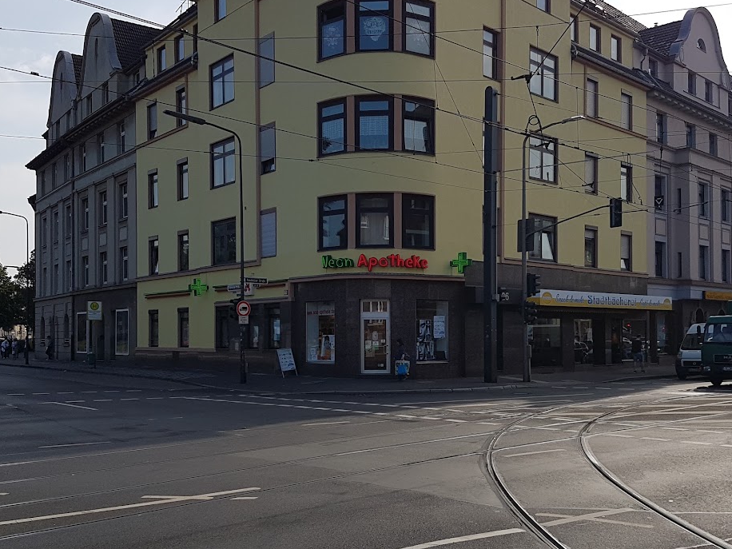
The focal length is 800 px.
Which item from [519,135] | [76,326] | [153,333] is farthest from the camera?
[76,326]

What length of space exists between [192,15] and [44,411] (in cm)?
2640

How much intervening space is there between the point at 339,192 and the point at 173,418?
46.7ft

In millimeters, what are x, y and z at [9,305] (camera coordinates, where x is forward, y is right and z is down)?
(79214, -35011, 3114)

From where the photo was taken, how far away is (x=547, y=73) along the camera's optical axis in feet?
121

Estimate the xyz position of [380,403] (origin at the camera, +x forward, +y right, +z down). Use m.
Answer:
(22.14, 0.41, 3.63)

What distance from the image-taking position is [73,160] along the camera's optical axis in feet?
185

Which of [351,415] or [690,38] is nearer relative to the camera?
[351,415]

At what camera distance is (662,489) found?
9121 millimetres

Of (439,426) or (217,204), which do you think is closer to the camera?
(439,426)

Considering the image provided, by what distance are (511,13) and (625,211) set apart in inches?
510

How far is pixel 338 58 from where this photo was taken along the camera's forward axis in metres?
31.2

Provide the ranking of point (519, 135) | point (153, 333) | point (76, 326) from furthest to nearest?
point (76, 326)
point (153, 333)
point (519, 135)

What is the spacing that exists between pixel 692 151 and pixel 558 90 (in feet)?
47.0

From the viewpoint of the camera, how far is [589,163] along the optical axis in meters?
39.9

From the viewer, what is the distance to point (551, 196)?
3716cm

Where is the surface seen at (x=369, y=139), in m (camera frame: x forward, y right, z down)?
(30.91, 0.15, -5.17)

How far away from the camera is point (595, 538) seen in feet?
22.7

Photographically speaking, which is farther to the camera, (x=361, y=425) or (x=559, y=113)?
(x=559, y=113)

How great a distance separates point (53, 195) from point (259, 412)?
46574 millimetres

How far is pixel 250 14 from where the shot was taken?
35.9 metres

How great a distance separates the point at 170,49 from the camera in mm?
43756

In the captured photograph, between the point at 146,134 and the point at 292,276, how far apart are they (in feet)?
58.3
